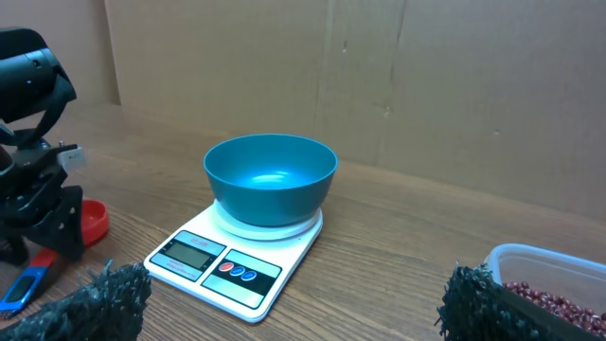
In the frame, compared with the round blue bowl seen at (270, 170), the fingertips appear lower.
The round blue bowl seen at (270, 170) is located 37.8 centimeters from the end effector's fingertips.
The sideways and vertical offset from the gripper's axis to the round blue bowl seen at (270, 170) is 4.8 centimeters to the left and 12.4 centimeters down.
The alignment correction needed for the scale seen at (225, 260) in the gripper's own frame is 8.3 centimeters to the left and 16.0 centimeters down.
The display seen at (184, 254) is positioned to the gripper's left.
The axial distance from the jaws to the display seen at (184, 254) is 20.1 centimeters.
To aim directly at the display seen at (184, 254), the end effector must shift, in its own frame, down.
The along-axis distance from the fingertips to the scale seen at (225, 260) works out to 19.3 centimeters.
